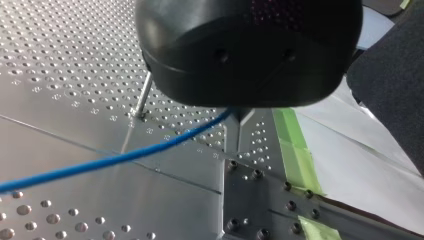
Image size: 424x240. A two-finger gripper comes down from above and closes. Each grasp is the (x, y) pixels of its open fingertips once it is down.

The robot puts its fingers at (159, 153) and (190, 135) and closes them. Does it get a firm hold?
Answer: No

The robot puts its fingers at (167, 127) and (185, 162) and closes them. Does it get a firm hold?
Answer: Yes

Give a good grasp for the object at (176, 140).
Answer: [[159, 139], [176, 157]]

